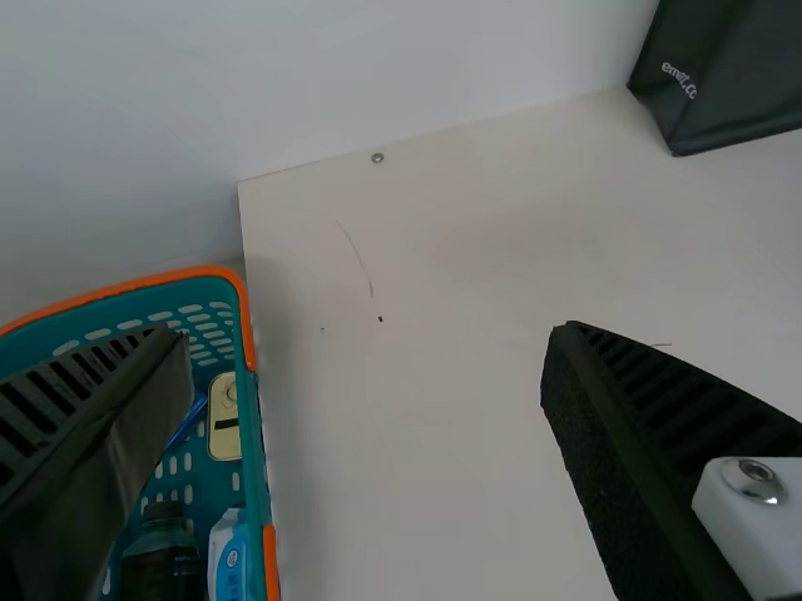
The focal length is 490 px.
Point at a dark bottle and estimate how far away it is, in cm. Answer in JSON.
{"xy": [163, 569], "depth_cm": 46.5}
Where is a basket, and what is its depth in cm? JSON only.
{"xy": [202, 301], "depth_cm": 50.4}
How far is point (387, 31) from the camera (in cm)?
46.7
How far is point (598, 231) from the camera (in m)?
0.503
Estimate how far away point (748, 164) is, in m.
0.522
